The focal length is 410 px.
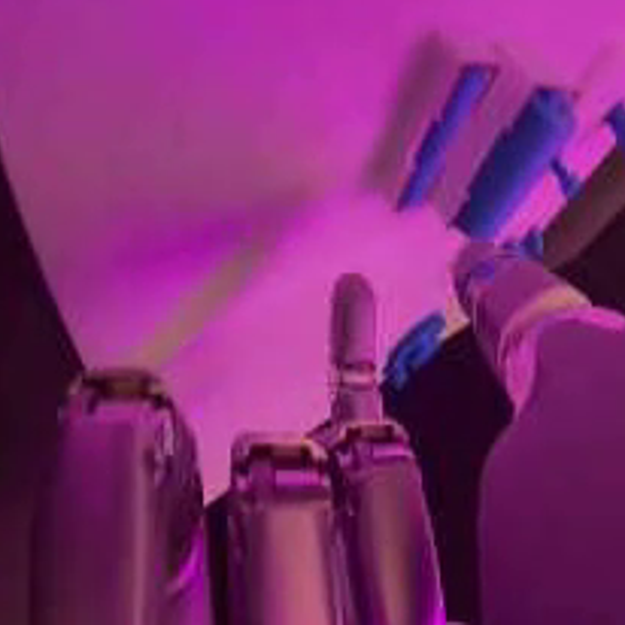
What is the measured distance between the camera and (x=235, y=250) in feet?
0.445

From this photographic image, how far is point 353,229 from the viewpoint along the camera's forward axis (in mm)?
169

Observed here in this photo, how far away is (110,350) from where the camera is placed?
12.8 cm

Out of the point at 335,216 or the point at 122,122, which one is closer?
the point at 122,122

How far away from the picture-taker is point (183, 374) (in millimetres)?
167

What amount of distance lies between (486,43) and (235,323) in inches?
4.89

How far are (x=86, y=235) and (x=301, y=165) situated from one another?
0.205ft

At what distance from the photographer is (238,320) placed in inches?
6.53

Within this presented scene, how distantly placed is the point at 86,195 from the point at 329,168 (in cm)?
7.3

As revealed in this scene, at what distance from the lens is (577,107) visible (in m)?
0.180

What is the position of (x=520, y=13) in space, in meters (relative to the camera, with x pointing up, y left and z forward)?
(0.085, -0.064, 0.115)

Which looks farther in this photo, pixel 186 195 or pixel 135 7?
pixel 186 195

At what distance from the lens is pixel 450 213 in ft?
0.544

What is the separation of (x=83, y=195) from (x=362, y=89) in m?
0.076

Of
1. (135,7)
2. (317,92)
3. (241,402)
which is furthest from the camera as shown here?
(241,402)

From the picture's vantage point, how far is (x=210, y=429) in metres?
0.220

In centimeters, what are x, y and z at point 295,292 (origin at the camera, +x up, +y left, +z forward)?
(0.7, 0.7, 17.8)

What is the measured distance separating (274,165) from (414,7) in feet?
0.170

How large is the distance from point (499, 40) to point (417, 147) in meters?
0.043

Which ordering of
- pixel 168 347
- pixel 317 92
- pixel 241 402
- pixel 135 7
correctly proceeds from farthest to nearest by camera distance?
pixel 241 402, pixel 168 347, pixel 317 92, pixel 135 7

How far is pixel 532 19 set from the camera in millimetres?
119

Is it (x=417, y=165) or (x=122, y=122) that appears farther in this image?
(x=417, y=165)

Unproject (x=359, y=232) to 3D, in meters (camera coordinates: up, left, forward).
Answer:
(0.027, -0.019, 0.172)
